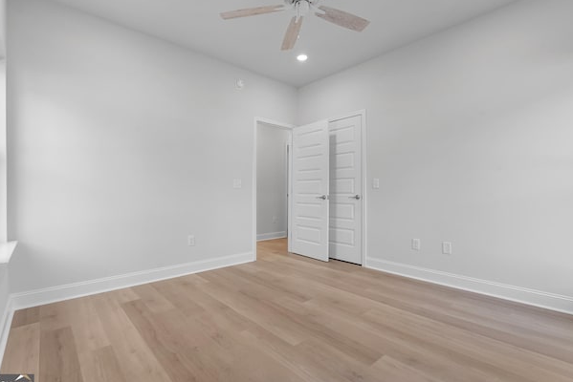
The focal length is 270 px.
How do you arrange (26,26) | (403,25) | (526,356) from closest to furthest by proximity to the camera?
(526,356)
(26,26)
(403,25)

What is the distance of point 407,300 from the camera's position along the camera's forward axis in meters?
2.59

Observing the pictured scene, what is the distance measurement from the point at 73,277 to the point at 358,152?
3.68 meters

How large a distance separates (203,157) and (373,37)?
2570 millimetres

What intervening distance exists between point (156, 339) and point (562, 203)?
11.5ft

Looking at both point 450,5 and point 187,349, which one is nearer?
point 187,349

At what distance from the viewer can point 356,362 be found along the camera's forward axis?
163cm

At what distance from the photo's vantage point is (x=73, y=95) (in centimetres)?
257

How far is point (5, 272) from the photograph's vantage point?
2.02 metres

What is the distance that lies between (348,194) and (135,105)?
9.86ft

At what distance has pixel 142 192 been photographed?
2992mm

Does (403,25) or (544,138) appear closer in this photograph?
(544,138)

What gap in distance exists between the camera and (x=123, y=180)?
9.40 ft

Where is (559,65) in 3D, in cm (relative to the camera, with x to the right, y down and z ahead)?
(242, -112, 243)

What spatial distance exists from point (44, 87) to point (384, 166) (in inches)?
150

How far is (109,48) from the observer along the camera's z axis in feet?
9.18

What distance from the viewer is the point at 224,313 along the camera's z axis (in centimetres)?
225

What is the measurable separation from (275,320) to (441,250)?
210 centimetres

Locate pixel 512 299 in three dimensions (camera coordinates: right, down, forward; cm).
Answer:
(217, 104, 263)

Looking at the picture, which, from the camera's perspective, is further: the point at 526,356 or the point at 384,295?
the point at 384,295

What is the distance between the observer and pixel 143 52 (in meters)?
3.02

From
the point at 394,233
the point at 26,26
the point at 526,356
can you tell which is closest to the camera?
the point at 526,356

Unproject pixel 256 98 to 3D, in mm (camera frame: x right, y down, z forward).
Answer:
(-464, -1434, 4118)
